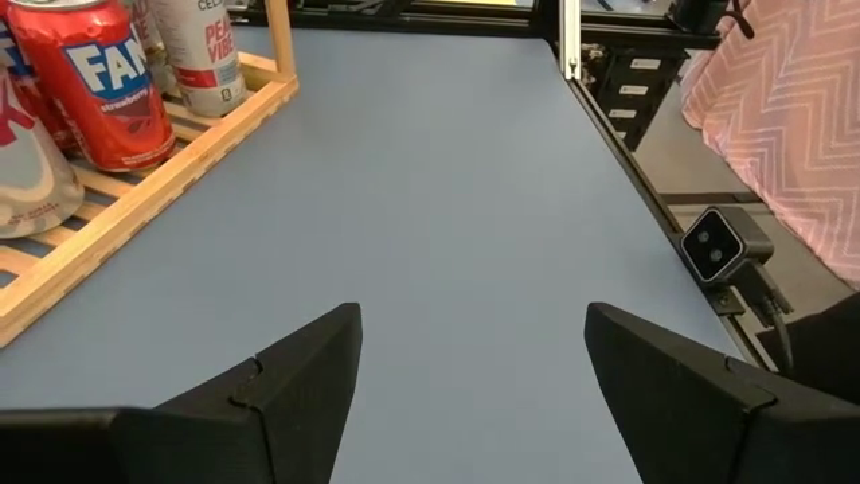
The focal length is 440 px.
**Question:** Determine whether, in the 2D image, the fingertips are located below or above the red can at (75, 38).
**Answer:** Below

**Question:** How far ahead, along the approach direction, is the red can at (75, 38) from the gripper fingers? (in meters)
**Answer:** Roughly 0.190 m

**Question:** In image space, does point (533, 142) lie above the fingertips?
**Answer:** Yes

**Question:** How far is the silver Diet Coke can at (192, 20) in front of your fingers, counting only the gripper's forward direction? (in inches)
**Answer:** Roughly 10.8 in

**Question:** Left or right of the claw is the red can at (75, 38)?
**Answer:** Left

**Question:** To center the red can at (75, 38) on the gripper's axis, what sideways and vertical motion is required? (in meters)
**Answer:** Left by 0.228 m, then up by 0.085 m

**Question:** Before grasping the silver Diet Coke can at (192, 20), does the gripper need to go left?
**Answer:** Yes

